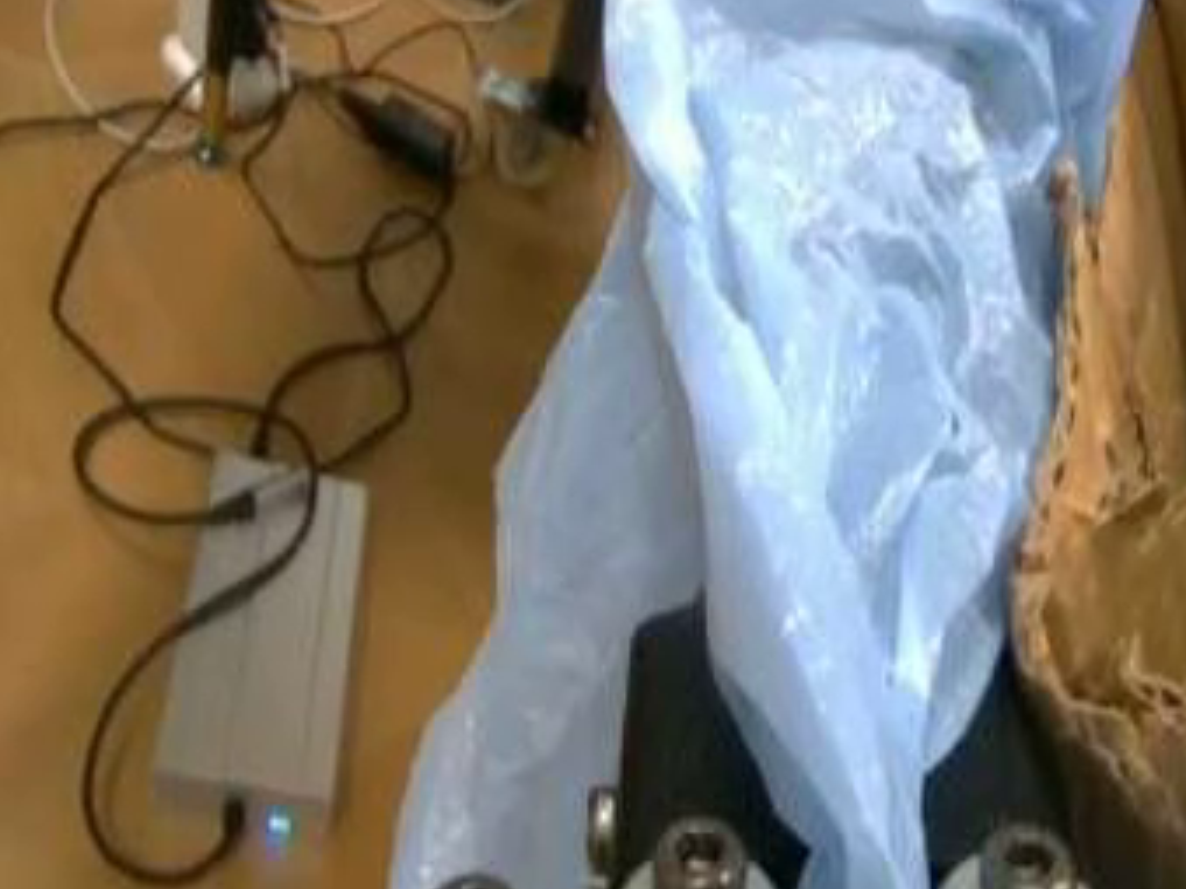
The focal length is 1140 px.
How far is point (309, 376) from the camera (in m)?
1.127
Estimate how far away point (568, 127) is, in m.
1.367
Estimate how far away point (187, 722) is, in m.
0.872
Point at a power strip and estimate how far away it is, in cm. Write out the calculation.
Position in the image: (260, 659)
Opposite edges: (196, 621), (352, 644)
Apparent span = sqrt((352 - 196)^2 + (644 - 621)^2) = 158 px
Actual span: about 12.3 cm
Distance = focal length * actual span / apparent span = 1140 * 12.3 / 158 = 88.7 cm
